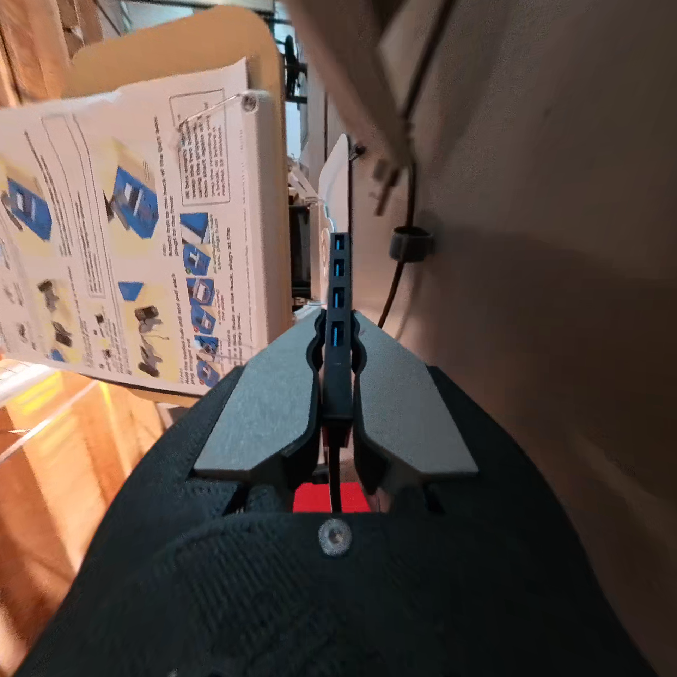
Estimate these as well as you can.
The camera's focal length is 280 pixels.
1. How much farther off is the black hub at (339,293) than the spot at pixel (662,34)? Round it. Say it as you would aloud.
Seven centimetres
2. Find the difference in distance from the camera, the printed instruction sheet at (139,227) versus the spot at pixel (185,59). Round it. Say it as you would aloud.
Five centimetres
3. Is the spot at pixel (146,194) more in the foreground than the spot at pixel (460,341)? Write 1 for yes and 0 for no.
0
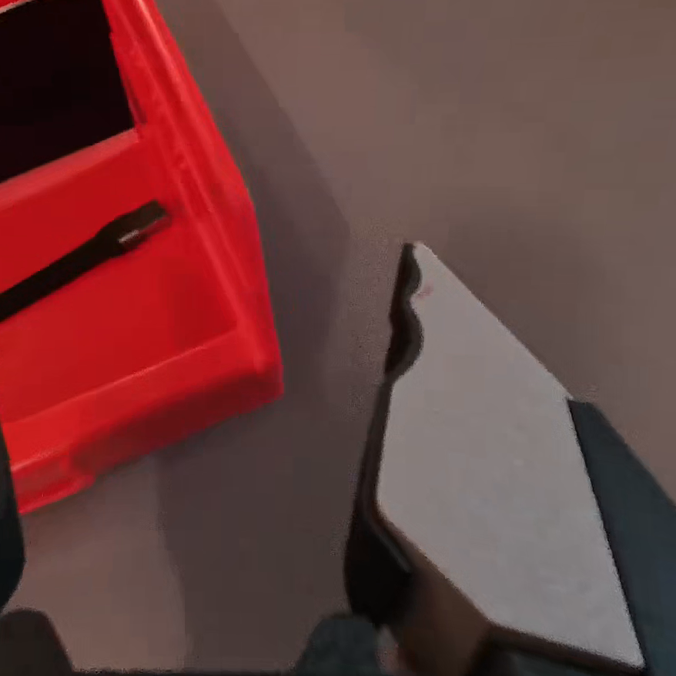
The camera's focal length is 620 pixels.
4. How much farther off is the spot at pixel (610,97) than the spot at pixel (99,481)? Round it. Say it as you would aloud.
Seven centimetres
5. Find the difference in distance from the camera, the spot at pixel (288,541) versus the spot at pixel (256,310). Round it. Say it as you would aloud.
Four centimetres
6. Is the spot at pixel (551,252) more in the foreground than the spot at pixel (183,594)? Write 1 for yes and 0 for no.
0
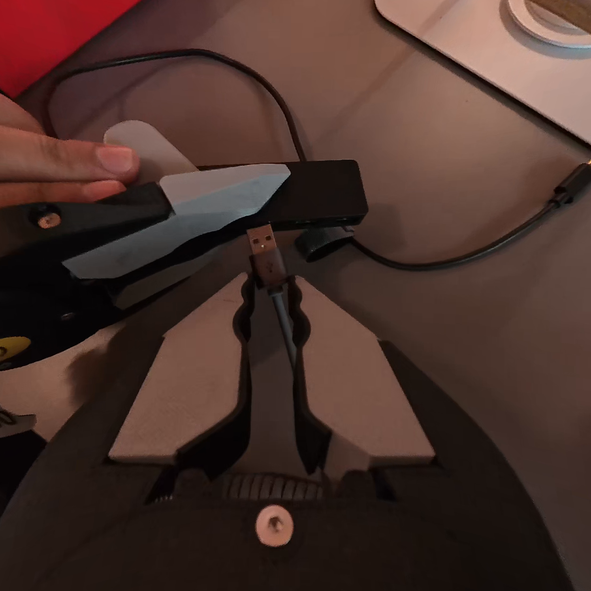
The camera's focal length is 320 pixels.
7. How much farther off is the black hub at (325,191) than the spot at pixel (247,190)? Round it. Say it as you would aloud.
Two centimetres
